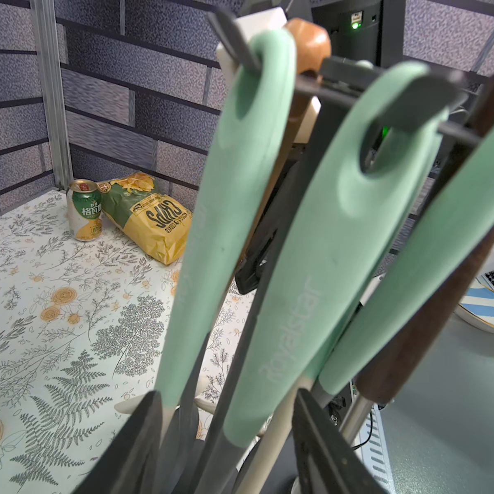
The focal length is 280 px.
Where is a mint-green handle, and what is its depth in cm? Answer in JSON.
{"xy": [220, 241], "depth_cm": 7.4}
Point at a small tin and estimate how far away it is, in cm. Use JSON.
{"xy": [83, 191], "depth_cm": 56.8}
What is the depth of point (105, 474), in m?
0.06
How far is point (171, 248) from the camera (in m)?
0.63
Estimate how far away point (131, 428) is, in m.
0.07
